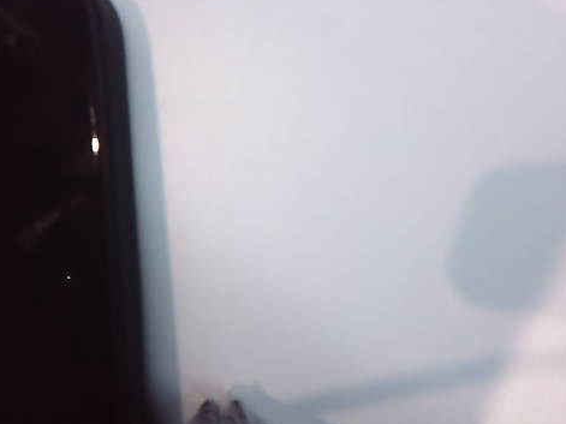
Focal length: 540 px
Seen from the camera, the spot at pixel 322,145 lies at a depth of 4.0 in.
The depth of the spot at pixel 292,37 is 4.0 in.
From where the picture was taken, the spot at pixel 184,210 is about 4.3 in away.
